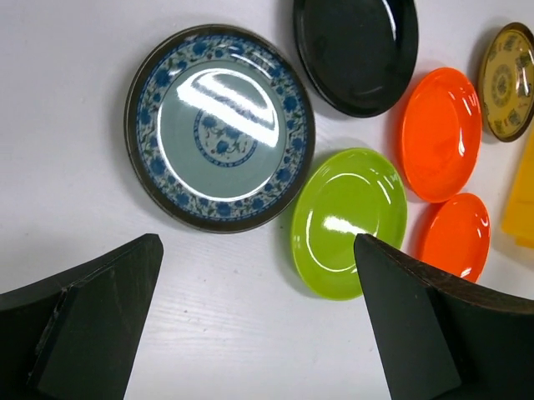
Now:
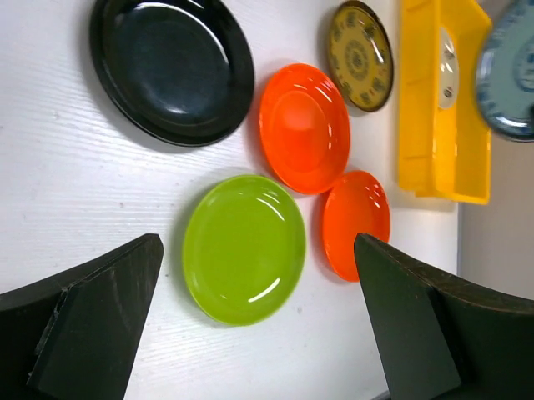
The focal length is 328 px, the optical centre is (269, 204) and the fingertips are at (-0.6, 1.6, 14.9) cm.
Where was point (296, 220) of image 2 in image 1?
[401, 210]
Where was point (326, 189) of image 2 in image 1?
[440, 201]
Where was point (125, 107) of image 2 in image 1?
[304, 56]
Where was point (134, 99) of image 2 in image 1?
[311, 50]
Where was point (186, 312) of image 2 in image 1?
[281, 271]
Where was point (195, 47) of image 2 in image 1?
[372, 23]
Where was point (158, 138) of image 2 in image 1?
[318, 92]
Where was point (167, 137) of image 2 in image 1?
[326, 94]
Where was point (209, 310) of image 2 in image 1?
[304, 273]
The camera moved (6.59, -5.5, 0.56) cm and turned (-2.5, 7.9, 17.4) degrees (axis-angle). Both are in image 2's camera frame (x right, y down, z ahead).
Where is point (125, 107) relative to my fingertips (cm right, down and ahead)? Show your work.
Same point in image 1: (304, 56)
Lens distortion: small
Without the rotation = (304, 56) rotated by (2.5, -7.9, -17.4) degrees = (210, 41)
Disparity in x = 210 - 125 = 85 px
Pixels from centre = 210 - 269 = -59 px
Depth = (focal length · move right - pixels from centre · move ahead) / disparity = (328 · 6.59 - (-59) · 0.56) / 85 = (2161.52 - (-33.04)) / 85 = 2194.56 / 85 = 25.8 cm
Right of the camera = (x - centre x) · depth / focal length = (125 - 269) · 25.8 / 328 = -11.3 cm
Down from the camera = (y - centre y) · depth / focal length = (107 - 204) · 25.8 / 328 = -7.6 cm
Offset = (right, down, depth) - fingertips = (-11.3, -7.6, 25.8) - (-0.6, 1.6, 14.9) = (-10.7, -9.2, 10.9) cm
Would the fingertips close on that exact spot? no
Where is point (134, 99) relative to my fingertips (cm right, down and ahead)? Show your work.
Same point in image 1: (311, 50)
Lens distortion: small
Without the rotation = (311, 50) rotated by (2.5, -7.9, -17.4) degrees = (215, 33)
Disparity in x = 215 - 134 = 81 px
Pixels from centre = 215 - 269 = -54 px
Depth = (focal length · move right - pixels from centre · move ahead) / disparity = (328 · 6.59 - (-54) · 0.56) / 81 = (2161.52 - (-30.24)) / 81 = 2191.76 / 81 = 27.1 cm
Right of the camera ≈ -11.2 cm
Down from the camera ≈ -8.8 cm
Offset = (right, down, depth) - fingertips = (-11.2, -8.8, 27.1) - (-0.6, 1.6, 14.9) = (-10.6, -10.4, 12.2) cm
Would the fingertips close on that exact spot? no
